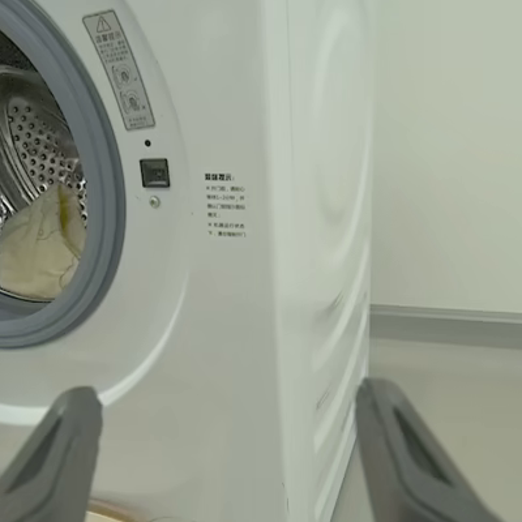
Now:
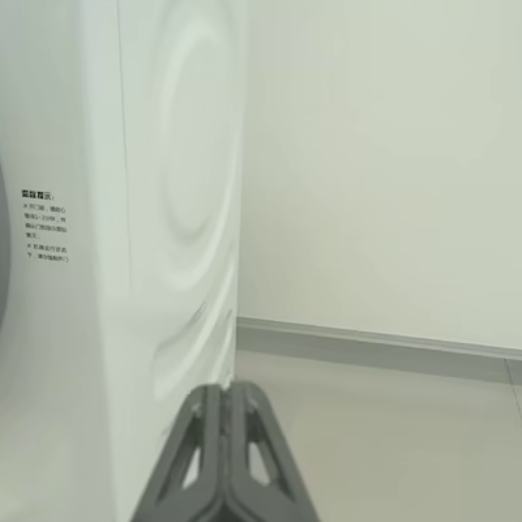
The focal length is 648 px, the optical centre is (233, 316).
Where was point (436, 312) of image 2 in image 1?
out of view
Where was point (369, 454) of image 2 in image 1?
[513, 433]
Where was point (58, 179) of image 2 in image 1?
[238, 161]
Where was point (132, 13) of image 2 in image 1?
[294, 6]
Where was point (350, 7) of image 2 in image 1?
out of view
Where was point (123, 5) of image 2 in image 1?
out of view
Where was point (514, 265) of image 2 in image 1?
out of view
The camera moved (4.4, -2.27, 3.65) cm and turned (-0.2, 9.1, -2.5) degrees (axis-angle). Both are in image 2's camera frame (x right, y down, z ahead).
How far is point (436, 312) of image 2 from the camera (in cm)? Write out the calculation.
In image 1: out of view, so can't triangulate
Depth by eye ~ 108.7 cm
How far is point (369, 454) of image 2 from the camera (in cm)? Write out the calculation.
In image 1: (513, 433)
Lens distortion: small
Corrected for the turn = (513, 433) rotated by (0.2, -9.1, 2.5) degrees = (393, 434)
Parallax in x = 393 - 369 = 24 px
Pixels from centre = 393 - 233 = 160 px
Depth = (focal length * move right - pixels from centre * move ahead) / parallax = (648 * 4.4 - 160 * 3.65) / 24 = (2851.2 - 584) / 24 = 2267.2 / 24 = 94.5 cm
